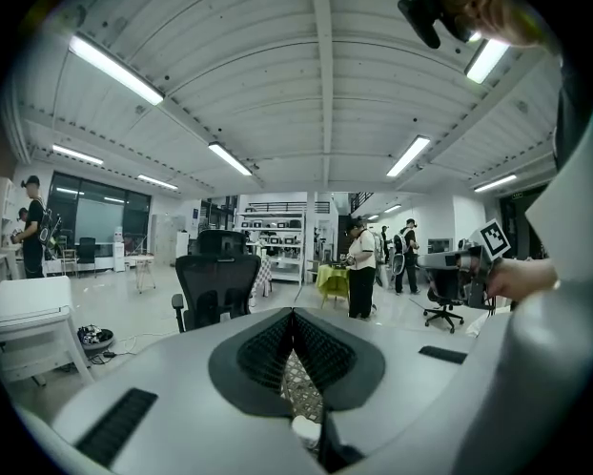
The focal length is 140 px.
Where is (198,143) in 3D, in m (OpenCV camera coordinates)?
(-1.832, -1.771, 2.087)

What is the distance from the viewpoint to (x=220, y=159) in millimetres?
2753

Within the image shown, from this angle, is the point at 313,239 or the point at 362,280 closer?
the point at 362,280

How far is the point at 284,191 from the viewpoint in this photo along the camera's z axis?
13.912 ft

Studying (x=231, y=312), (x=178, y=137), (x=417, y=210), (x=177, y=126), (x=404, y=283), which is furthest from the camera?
(x=417, y=210)

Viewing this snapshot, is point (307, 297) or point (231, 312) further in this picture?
point (307, 297)

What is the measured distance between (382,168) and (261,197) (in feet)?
14.103

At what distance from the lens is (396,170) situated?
2151 mm

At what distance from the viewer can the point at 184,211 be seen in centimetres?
475.2

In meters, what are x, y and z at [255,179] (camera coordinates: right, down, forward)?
(-1.143, -1.635, 3.801)

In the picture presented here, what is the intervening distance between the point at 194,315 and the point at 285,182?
13.523ft

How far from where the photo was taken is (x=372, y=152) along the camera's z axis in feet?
7.728

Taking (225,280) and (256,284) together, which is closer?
(225,280)

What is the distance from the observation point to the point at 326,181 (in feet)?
11.732

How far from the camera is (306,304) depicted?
2.431 metres

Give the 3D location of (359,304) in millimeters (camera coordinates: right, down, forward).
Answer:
(924, 981, 1884)

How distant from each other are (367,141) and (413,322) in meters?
3.010

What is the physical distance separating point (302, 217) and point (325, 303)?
83.80 inches

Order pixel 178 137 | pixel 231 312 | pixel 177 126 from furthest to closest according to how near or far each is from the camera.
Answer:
pixel 178 137, pixel 177 126, pixel 231 312

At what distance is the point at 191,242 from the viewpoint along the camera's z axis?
4.955 m

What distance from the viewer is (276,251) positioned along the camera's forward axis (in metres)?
4.460

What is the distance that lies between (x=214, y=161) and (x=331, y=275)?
3428 mm

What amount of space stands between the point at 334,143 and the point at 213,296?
2804 millimetres
